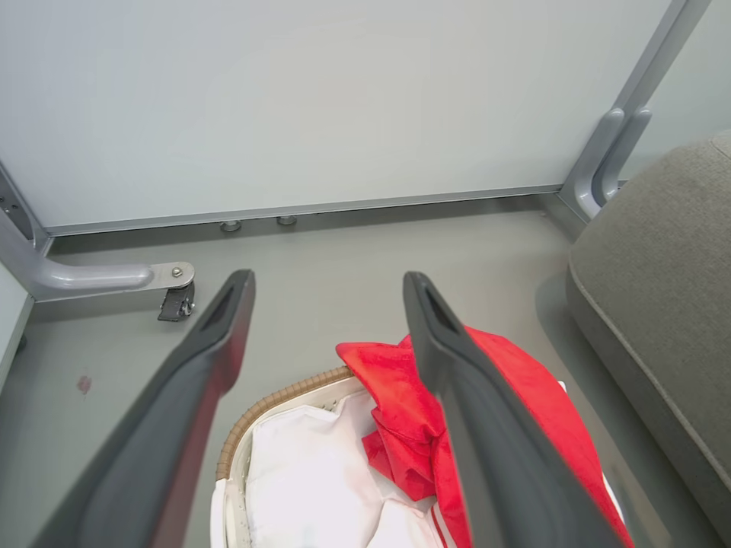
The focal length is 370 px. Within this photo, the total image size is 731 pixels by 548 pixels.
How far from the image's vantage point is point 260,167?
1.801ft

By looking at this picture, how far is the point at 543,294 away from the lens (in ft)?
2.22

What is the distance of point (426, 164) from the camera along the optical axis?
25.29 inches

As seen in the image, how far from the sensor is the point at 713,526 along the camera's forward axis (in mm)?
431

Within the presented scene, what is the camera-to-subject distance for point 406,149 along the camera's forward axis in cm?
60.5

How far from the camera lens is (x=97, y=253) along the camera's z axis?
1.956 ft

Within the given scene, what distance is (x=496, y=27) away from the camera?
500mm

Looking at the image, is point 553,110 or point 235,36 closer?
point 235,36

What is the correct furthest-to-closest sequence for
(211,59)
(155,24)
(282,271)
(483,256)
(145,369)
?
(483,256)
(282,271)
(145,369)
(211,59)
(155,24)

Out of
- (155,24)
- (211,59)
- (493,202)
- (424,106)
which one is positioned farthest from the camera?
(493,202)

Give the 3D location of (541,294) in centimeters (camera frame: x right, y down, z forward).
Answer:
(30.2, 3.5, 67.7)

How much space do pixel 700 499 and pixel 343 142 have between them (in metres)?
0.61

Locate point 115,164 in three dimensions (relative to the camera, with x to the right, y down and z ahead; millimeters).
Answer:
(-346, -154, 473)

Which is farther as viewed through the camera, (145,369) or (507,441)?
(145,369)

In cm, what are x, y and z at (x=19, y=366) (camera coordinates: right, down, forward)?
(-47.6, 13.0, 45.5)

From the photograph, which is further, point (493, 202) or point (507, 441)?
point (493, 202)

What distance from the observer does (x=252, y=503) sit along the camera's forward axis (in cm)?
33.9

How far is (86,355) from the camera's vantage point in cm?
48.0

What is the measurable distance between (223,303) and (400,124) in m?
0.54

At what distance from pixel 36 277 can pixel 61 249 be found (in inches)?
8.46

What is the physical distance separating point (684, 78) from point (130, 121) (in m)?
0.89

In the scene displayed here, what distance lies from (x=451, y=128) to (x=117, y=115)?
482 mm

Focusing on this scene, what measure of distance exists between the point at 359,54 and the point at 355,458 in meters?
0.48
